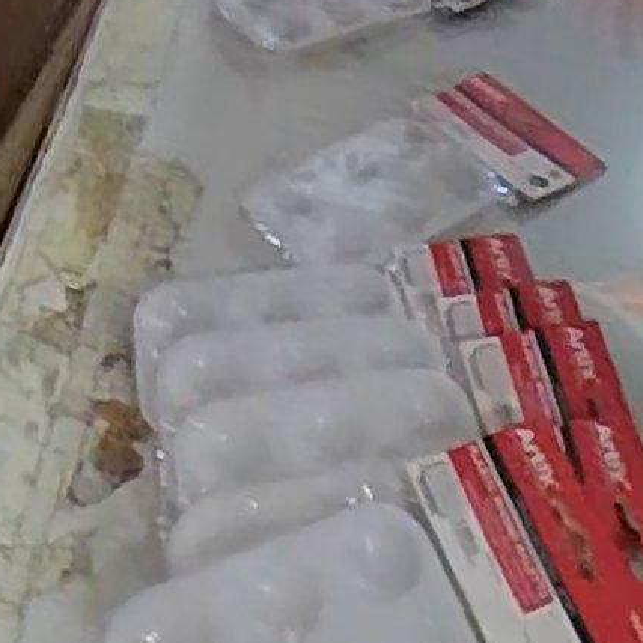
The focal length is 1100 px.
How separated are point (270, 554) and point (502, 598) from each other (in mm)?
87

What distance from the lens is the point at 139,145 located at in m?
0.61

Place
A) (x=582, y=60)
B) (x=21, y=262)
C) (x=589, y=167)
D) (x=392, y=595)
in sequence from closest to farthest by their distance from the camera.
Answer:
(x=392, y=595)
(x=21, y=262)
(x=589, y=167)
(x=582, y=60)

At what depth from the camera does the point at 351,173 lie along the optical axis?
0.57 meters

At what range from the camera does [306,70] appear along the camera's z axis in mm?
653

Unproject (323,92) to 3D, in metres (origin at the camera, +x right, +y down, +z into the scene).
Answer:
(0.001, -0.134, 0.636)

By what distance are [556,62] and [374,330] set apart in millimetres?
267

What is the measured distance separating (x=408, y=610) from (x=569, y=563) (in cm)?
6.6

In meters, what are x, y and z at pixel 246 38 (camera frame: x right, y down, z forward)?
(-0.047, -0.175, 0.673)

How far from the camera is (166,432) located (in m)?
0.45

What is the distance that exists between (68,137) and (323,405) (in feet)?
0.81

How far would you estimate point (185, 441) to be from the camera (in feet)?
1.46

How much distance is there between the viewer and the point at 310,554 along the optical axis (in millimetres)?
404

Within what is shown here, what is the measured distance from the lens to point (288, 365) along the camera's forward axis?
0.47m

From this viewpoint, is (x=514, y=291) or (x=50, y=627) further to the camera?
(x=514, y=291)

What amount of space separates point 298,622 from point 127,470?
0.11 metres

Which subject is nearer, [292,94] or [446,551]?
[446,551]

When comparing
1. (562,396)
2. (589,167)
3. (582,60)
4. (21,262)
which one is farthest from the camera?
(582,60)

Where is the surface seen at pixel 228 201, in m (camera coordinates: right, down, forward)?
(-0.049, -0.063, 0.574)

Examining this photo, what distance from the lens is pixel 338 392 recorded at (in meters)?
0.46

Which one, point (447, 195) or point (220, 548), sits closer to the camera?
point (220, 548)

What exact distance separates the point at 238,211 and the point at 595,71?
24.7cm

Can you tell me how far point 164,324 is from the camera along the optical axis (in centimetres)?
50.1
